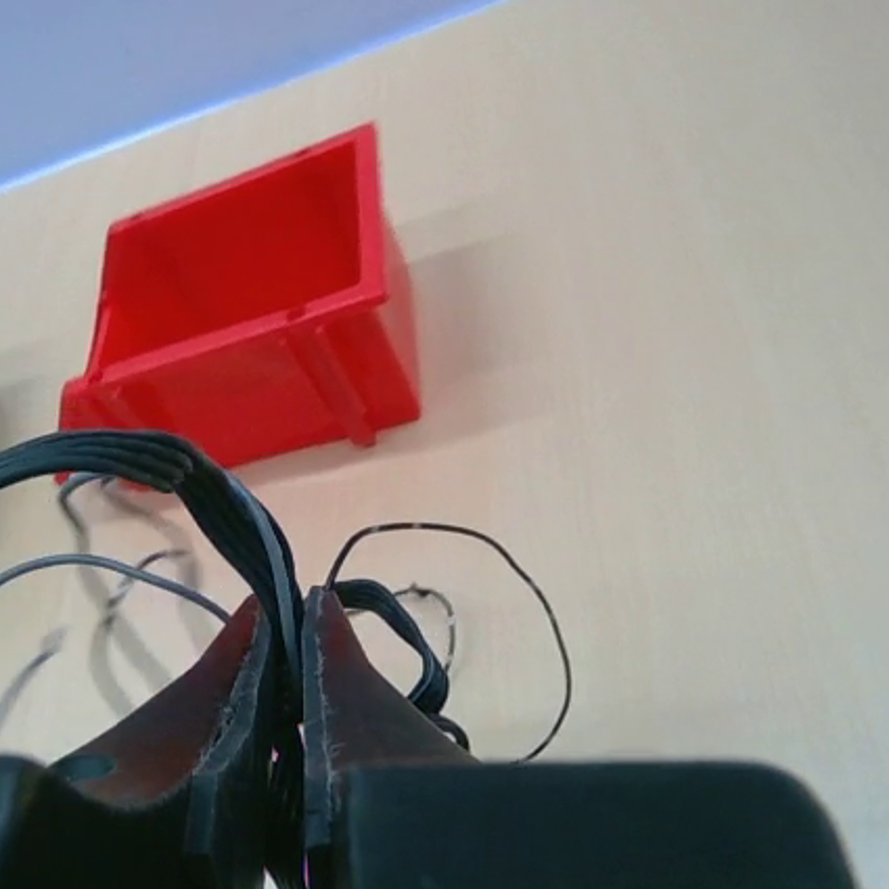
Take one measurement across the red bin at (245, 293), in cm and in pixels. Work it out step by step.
Physical span: about 13.0 cm
Opposite edges: (210, 188), (250, 459)
Span in pixels = sqrt((250 - 210)^2 + (459 - 188)^2) = 274 px
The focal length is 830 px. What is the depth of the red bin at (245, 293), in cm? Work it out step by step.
Depth = focal length * physical span / span in pixels = 830 * 13.0 / 274 = 39.4 cm
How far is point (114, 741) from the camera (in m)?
0.084
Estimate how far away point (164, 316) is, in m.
0.440
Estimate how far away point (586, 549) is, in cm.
29.3
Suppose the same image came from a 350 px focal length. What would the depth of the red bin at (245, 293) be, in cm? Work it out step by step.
Depth = focal length * physical span / span in pixels = 350 * 13.0 / 274 = 16.6 cm
